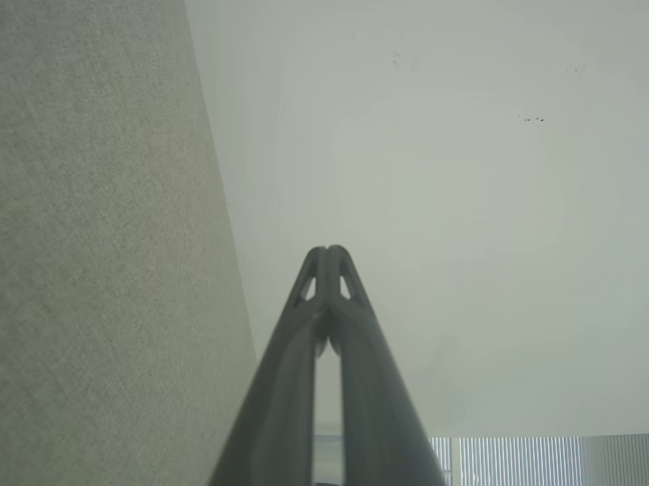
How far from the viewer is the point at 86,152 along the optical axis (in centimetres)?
18.4

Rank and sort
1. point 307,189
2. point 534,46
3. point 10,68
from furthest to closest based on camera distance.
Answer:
point 307,189 → point 534,46 → point 10,68

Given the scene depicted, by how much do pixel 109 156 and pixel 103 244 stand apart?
53mm

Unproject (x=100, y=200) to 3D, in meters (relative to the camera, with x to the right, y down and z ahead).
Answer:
(-0.130, -0.025, 0.195)

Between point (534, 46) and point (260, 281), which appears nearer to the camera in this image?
point (534, 46)

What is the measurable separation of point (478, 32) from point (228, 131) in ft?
1.422

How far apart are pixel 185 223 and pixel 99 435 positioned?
0.166 m

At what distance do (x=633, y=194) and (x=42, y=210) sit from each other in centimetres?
78.2

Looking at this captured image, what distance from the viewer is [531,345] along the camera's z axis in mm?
731

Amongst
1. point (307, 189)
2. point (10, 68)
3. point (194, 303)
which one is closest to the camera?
point (10, 68)

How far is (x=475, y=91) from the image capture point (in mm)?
502

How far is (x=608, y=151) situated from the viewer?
1.692 feet

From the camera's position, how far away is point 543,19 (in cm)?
42.9

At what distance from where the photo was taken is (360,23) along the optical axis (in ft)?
1.573

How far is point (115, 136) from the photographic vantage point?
207 mm

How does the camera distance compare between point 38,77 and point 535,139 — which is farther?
point 535,139

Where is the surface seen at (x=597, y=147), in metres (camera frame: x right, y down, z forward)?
(0.455, -0.159, 0.516)

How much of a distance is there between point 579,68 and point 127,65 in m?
0.581

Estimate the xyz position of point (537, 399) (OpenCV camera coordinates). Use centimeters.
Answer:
(52.7, 39.0, 79.8)

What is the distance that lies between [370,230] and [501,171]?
0.256 meters

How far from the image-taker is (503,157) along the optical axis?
0.549m

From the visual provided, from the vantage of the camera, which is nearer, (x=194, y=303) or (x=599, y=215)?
(x=194, y=303)

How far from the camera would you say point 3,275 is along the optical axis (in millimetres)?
140
